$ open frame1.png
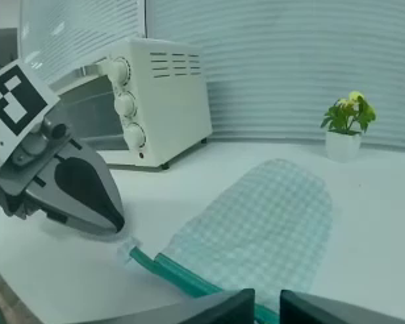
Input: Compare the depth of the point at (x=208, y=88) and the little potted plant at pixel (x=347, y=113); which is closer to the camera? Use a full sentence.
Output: The point at (x=208, y=88) and the little potted plant at pixel (x=347, y=113) differ in depth, and the closer of them is the little potted plant at pixel (x=347, y=113).
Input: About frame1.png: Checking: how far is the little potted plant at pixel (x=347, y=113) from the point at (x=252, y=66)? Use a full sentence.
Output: A straight line from the little potted plant at pixel (x=347, y=113) to the point at (x=252, y=66) would be 12.5 inches long.
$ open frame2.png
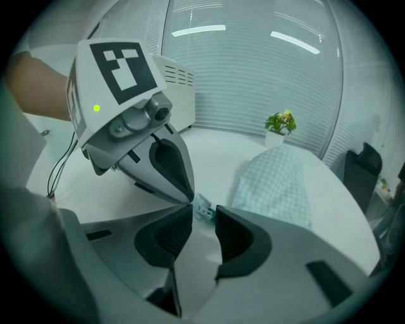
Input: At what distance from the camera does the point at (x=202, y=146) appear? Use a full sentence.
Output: The point at (x=202, y=146) sits 12.4 inches from the camera.
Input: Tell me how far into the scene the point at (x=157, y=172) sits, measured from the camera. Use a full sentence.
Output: In camera coordinates, the point at (x=157, y=172) has a depth of 4.3 inches.
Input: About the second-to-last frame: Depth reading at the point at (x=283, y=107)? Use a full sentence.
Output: The depth at the point at (x=283, y=107) is 21.8 inches.
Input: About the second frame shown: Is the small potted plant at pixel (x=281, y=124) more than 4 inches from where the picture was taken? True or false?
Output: true
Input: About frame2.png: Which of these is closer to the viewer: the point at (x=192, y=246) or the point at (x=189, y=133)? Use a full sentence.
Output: For the point at (x=192, y=246) versus the point at (x=189, y=133), closer to the camera is the point at (x=192, y=246).
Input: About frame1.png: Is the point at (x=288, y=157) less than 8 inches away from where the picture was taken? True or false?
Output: false
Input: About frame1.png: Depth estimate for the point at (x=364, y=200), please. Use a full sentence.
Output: The distance from the camera to the point at (x=364, y=200) is 8.9 inches.
